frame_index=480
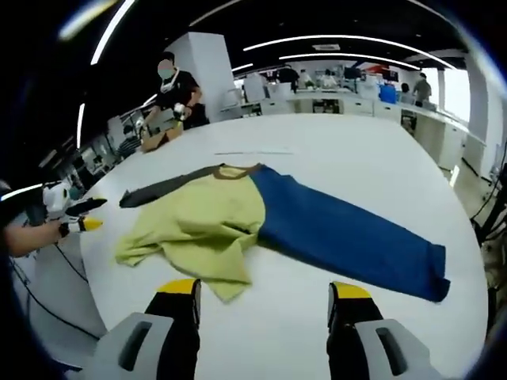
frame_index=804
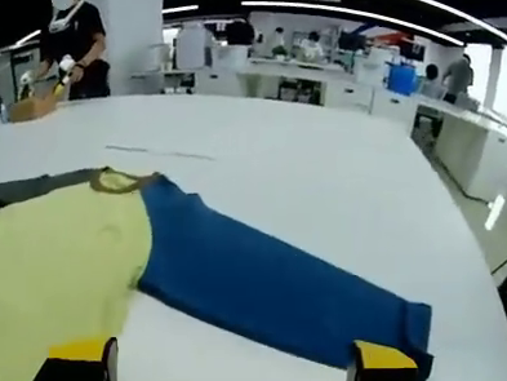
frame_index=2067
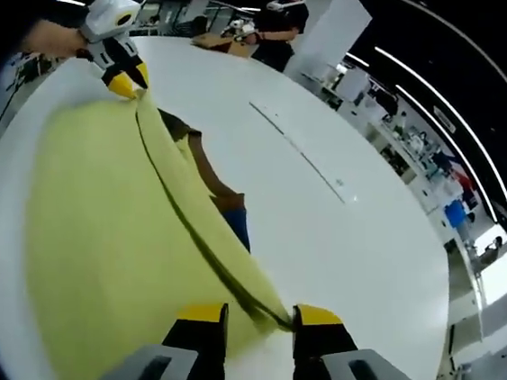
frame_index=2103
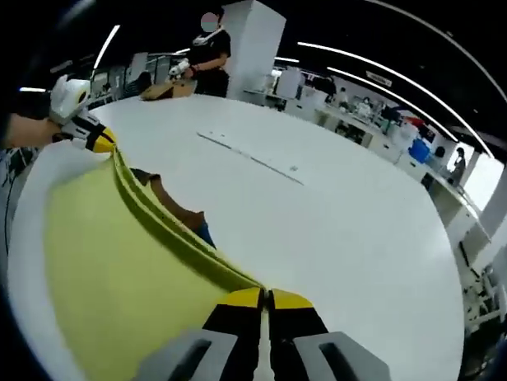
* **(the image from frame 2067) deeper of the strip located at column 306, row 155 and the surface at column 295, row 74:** the surface at column 295, row 74
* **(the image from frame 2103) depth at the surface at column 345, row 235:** 20.6 centimeters
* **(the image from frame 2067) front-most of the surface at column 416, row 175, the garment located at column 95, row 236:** the garment located at column 95, row 236
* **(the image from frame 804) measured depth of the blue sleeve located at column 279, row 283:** 24.9 centimeters
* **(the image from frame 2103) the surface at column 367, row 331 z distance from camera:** 9.8 centimeters
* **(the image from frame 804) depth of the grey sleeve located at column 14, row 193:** 36.8 centimeters
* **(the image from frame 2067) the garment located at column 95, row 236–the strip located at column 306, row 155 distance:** 32.2 centimeters
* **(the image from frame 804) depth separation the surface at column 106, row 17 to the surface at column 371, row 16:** 276.7 centimeters
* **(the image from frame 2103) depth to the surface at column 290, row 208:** 23.3 centimeters
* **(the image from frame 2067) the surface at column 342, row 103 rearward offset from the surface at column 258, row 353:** 178.5 centimeters
